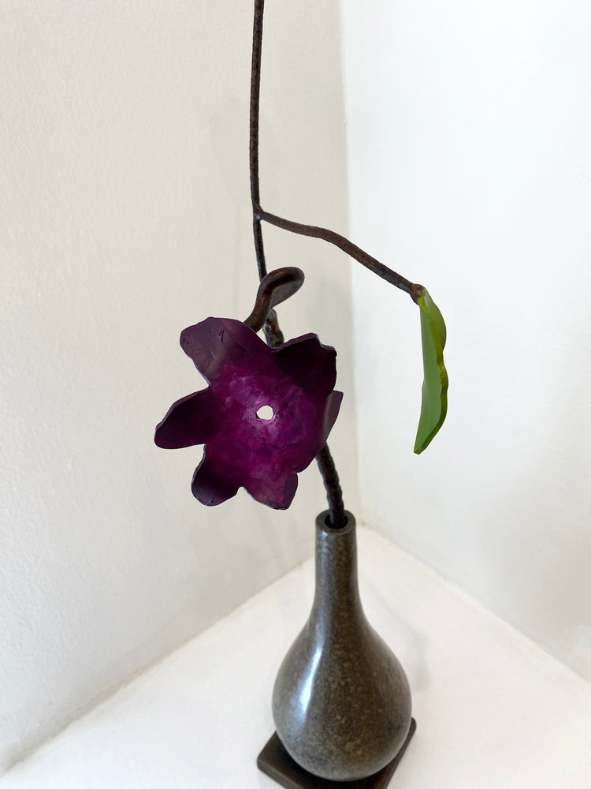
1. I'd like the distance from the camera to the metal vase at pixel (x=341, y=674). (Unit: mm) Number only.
600
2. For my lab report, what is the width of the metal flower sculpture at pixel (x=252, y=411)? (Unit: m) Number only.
0.081
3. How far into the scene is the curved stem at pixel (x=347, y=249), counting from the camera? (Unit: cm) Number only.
46.6
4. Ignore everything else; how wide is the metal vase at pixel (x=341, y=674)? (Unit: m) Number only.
0.090
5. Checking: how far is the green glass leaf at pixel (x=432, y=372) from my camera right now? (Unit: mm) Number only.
425
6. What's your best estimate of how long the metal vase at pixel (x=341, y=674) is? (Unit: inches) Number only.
7.4
